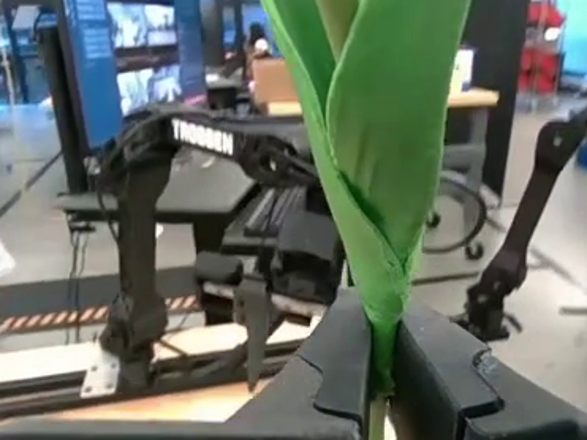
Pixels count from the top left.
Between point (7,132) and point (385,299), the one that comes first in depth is point (385,299).
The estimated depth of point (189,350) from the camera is 3ft.
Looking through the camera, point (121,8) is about 4ft away.
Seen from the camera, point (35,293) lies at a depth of 9ft.
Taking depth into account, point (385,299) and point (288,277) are 1ft apart.
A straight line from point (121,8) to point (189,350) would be 3ft long.
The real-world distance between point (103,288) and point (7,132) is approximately 11ft.
